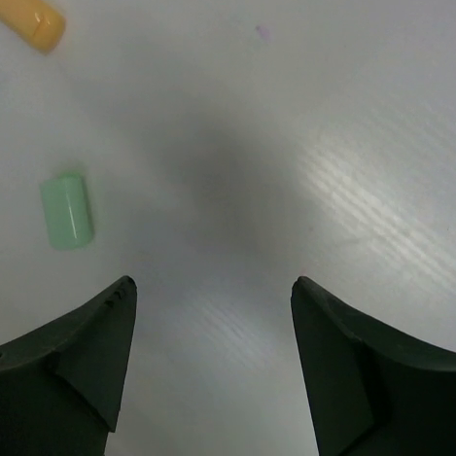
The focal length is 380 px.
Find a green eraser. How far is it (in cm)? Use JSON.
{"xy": [63, 193], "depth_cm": 21.1}
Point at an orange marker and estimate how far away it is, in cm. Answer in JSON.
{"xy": [24, 13], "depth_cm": 19.7}
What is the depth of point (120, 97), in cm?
21.2
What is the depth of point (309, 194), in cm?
20.5
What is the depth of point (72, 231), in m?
0.214
